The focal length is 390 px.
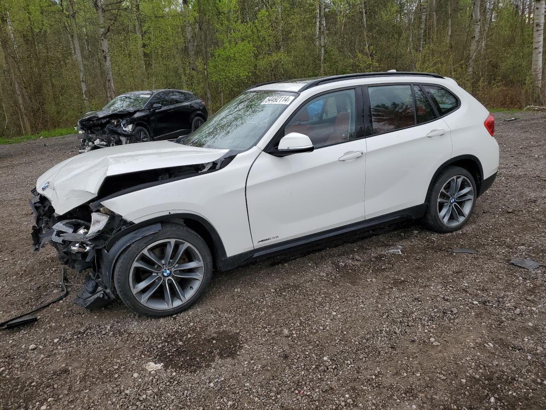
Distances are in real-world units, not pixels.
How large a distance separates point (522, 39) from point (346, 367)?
19892 millimetres

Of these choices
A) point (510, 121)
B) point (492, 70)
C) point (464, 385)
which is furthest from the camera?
point (492, 70)

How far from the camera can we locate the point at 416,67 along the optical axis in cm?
1941

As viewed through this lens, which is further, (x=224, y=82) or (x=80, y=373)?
(x=224, y=82)

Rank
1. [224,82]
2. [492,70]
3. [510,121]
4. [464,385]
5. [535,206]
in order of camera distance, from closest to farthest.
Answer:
[464,385]
[535,206]
[510,121]
[492,70]
[224,82]

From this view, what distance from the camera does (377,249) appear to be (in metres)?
4.45

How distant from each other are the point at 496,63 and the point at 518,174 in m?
14.0

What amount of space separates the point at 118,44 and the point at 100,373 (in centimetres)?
3163

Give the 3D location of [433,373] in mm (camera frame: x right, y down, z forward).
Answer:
(1061, 1115, 2559)

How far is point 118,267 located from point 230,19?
71.7 ft

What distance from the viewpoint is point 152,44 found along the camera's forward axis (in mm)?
26000

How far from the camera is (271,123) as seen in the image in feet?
11.8

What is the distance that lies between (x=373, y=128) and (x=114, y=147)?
2.84 metres

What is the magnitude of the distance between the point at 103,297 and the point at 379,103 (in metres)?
3.24

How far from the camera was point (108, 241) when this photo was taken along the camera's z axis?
120 inches

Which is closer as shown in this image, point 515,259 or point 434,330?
point 434,330

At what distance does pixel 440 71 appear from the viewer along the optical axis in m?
18.2

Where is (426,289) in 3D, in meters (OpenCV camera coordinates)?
(1.42, 0.78, 3.57)

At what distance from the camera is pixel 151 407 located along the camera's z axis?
95.7 inches

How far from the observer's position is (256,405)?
2.40 metres

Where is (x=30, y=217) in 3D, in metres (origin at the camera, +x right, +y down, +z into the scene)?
(-3.94, 0.20, 6.30)

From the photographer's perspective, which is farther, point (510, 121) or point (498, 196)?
point (510, 121)

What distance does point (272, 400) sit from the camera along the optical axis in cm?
243
